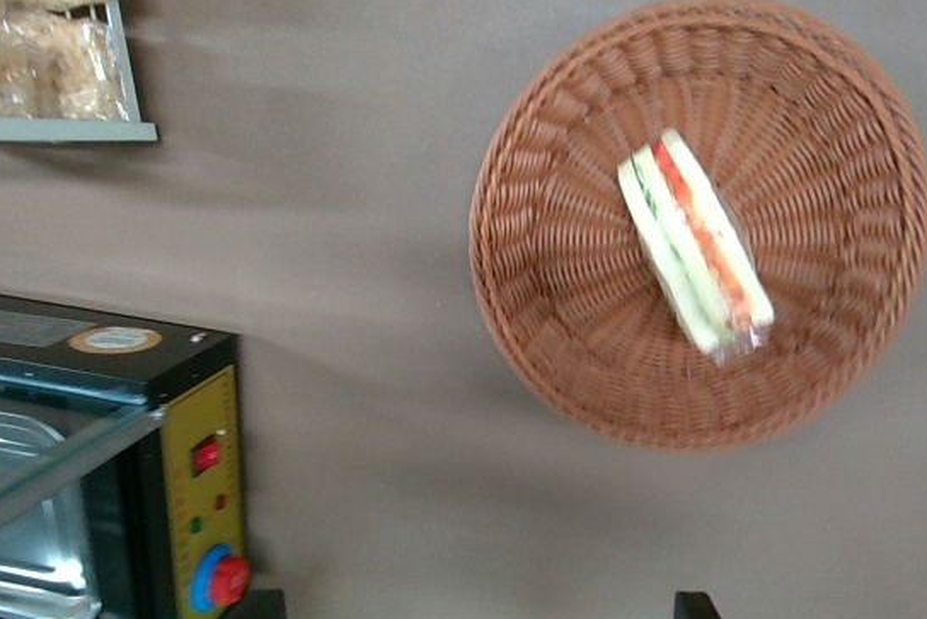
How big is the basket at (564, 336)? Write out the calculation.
Real size ≈ 29.0 cm
Opposite edges: (564, 412), (839, 34)
Size in the image = √((839 − 564)² + (412 − 34)²) = 467 px
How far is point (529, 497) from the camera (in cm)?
57.6
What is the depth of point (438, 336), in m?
0.53
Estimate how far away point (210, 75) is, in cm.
48.1
